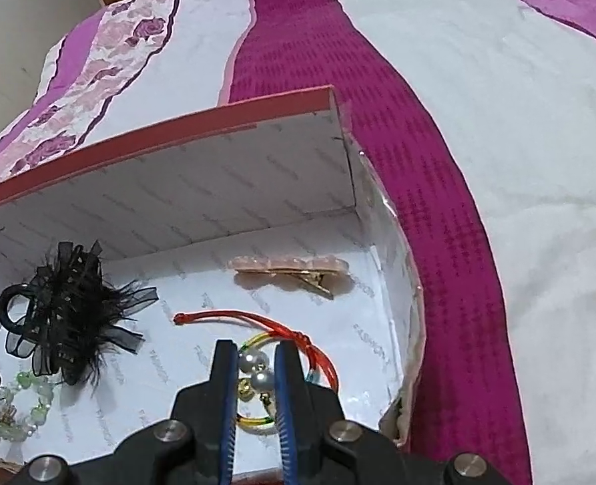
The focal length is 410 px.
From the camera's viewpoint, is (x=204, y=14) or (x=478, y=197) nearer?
(x=478, y=197)

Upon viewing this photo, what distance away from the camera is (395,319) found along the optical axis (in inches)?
6.97

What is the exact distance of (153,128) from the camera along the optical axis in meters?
0.20

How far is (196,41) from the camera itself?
711mm

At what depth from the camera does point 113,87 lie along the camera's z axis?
63.4 centimetres

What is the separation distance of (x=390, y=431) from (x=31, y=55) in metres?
2.59

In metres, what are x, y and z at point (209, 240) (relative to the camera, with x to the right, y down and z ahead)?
(-0.056, -0.001, 0.256)

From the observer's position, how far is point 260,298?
0.691ft

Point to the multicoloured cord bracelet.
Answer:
[312, 355]

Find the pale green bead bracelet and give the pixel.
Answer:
[22, 405]

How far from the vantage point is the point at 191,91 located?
480 millimetres

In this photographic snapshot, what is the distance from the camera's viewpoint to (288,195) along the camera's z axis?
0.23m

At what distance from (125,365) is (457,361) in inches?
6.43

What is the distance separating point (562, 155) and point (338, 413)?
23.4 centimetres

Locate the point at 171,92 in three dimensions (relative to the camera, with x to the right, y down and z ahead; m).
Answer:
(-0.166, -0.202, 0.504)

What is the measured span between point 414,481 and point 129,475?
0.05m

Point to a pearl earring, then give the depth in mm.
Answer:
(260, 369), 178 mm

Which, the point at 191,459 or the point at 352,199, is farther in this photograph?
the point at 352,199

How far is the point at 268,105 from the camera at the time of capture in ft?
0.61

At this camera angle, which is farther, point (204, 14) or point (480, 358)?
point (204, 14)
